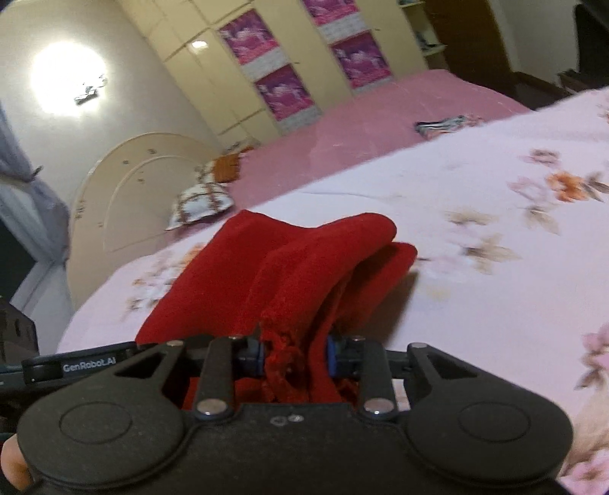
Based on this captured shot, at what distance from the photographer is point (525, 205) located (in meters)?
0.225

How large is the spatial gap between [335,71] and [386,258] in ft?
7.996

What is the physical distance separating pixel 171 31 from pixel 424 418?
2917 mm

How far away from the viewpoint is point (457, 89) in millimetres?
1054

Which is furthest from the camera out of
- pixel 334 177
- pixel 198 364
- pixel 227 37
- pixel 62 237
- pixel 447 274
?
pixel 227 37

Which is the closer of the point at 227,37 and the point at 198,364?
the point at 198,364

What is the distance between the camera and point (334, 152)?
113.6cm

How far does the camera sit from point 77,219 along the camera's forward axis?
1.073 meters

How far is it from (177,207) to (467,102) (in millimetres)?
1528

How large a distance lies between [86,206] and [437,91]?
6.193ft

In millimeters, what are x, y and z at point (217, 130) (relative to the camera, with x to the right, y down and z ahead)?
(-792, -1241, 2456)

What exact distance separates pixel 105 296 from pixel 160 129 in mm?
1676

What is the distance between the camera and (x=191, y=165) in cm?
198.3

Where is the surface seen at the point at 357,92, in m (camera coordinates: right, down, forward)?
(0.504, -1.457, 2.129)

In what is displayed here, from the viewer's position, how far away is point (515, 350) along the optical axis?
153mm

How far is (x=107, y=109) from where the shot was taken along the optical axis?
137.8 cm

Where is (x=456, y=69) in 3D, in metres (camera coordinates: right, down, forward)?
(1.609, -1.950, 2.095)

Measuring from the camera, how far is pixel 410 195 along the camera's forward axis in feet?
1.084

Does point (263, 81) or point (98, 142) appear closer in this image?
point (98, 142)

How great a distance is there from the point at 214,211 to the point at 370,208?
1204 millimetres

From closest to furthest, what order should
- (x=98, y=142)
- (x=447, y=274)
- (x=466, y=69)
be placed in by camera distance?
1. (x=447, y=274)
2. (x=98, y=142)
3. (x=466, y=69)

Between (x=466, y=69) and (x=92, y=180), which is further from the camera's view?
(x=466, y=69)

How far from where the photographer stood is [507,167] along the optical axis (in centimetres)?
26.9
